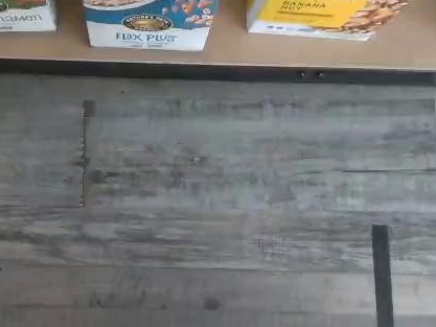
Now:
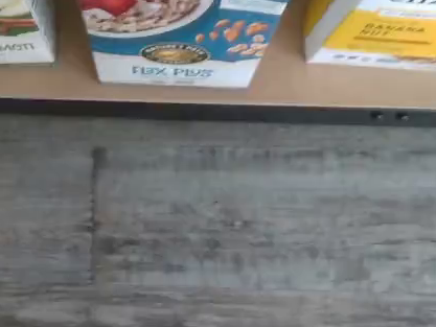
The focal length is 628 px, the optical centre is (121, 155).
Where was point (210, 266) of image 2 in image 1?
[175, 192]
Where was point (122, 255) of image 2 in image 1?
[107, 184]
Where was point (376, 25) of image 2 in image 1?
[291, 2]
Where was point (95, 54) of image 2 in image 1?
[88, 23]
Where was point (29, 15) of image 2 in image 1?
out of view
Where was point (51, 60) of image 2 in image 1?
[53, 28]
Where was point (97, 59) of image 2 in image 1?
[90, 27]
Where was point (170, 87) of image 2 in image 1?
[144, 50]
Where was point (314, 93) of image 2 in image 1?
[252, 56]
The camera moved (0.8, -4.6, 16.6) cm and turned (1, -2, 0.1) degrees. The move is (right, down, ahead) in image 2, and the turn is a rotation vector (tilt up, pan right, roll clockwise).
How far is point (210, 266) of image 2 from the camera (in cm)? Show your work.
Match in image 1: (175, 192)
Lens distortion: small
Corrected for the turn = (175, 192) rotated by (-1, 2, -0.1) degrees = (197, 203)
Parallax in y = 203 - 266 = -63 px
Pixels from centre = 203 - 155 = 48 px
Depth = (focal length * move down - pixels from centre * move ahead) / parallax = (628 * (-4.6) - 48 * 16.6) / (-63) = (-2888.8 - 796.8) / (-63) = -3685.6 / (-63) = 58.5 cm
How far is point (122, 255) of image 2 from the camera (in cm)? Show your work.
Match in image 1: (107, 184)
Lens distortion: small
Corrected for the turn = (107, 184) rotated by (-1, 2, -0.1) degrees = (129, 195)
Parallax in y = 195 - 255 = -60 px
Pixels from centre = 195 - 155 = 40 px
Depth = (focal length * move down - pixels from centre * move ahead) / parallax = (628 * (-4.6) - 40 * 16.6) / (-60) = (-2888.8 - 664) / (-60) = -3552.8 / (-60) = 59.2 cm
